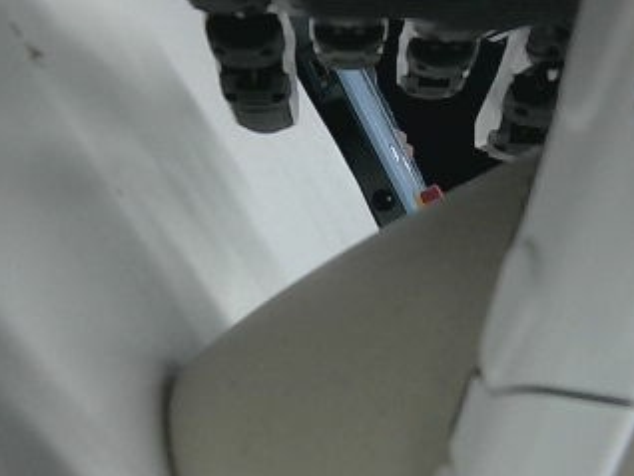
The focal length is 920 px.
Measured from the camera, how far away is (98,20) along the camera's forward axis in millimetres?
243

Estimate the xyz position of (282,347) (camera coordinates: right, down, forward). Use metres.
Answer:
(-0.006, 0.019, 0.160)

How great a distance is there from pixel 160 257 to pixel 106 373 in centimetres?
5.1

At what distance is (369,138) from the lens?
66.1 cm

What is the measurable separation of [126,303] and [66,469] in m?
0.050

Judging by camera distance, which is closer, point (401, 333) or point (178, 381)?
point (401, 333)

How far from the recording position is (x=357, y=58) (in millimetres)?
184

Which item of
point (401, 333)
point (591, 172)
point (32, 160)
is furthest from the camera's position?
point (32, 160)

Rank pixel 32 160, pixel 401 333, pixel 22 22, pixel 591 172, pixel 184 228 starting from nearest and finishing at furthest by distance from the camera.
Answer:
pixel 591 172 → pixel 401 333 → pixel 32 160 → pixel 22 22 → pixel 184 228

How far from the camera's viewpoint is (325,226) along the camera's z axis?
42.0cm

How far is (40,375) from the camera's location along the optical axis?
0.473 feet

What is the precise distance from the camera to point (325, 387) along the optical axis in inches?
5.97

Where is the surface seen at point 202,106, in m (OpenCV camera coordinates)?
(-0.038, -0.043, 0.305)

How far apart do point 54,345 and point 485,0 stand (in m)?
0.094

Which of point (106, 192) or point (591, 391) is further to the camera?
point (106, 192)

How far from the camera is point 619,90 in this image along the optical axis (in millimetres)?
75

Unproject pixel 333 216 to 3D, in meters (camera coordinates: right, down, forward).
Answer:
(0.008, -0.011, 0.447)

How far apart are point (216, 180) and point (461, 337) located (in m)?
0.154

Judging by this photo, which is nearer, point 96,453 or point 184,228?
point 96,453

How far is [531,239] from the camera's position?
8.6cm

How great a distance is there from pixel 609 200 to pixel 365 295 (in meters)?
0.078

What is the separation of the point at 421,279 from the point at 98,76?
114mm

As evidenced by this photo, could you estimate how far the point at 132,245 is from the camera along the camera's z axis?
20.0 centimetres
